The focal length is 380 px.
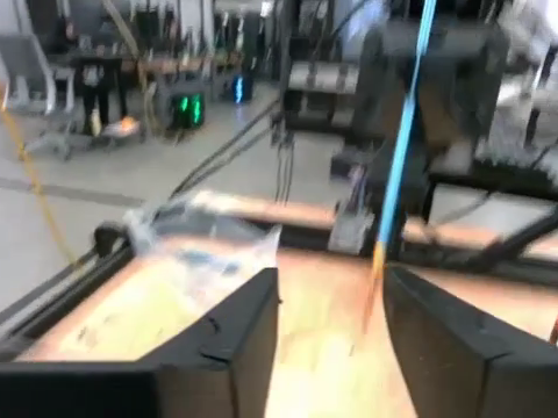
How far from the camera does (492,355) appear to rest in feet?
0.186

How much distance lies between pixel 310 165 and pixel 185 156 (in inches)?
49.33

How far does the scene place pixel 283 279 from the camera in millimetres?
526

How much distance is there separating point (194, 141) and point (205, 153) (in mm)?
494

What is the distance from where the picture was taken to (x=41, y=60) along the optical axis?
3327 mm

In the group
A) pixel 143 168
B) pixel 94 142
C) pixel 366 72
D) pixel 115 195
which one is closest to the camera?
pixel 366 72

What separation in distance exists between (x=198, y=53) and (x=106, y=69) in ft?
4.729

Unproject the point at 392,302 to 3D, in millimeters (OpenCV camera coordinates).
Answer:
(29, 24, 95)

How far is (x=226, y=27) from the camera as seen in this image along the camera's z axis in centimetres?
504.7

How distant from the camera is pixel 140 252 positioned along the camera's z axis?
0.531m

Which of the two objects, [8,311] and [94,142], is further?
[94,142]

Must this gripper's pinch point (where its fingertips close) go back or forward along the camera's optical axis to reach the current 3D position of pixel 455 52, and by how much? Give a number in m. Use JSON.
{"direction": "forward", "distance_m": 0.084}

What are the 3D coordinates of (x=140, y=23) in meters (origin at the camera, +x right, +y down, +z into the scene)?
(-1.580, -2.113, 4.338)

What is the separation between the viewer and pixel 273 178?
3.271m

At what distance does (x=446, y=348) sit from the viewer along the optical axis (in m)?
0.068

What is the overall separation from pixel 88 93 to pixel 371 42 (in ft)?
13.811

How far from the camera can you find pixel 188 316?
1.486ft

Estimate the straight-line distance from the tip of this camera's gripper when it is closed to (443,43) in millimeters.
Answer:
159

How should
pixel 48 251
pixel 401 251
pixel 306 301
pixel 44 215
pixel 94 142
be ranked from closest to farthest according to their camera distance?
pixel 306 301 < pixel 401 251 < pixel 48 251 < pixel 44 215 < pixel 94 142

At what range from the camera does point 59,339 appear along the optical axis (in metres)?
0.415

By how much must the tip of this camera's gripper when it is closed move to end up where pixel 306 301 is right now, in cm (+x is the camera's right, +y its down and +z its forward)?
(2.1, 9.9, 37.5)

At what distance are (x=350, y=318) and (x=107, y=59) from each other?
4.101m

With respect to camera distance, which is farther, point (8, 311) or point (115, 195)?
point (115, 195)

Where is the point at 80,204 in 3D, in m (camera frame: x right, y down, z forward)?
(-1.395, -0.029, 2.693)

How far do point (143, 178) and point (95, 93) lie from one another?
1316 mm

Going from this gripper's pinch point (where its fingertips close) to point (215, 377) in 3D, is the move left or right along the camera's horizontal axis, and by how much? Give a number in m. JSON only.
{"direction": "left", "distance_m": 0.023}

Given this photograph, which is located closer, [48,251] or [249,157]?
[48,251]
